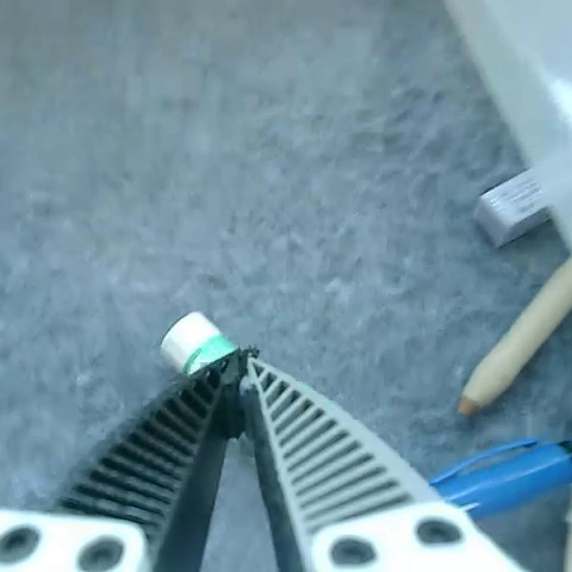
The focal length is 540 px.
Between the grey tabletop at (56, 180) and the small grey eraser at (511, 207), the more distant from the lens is the grey tabletop.
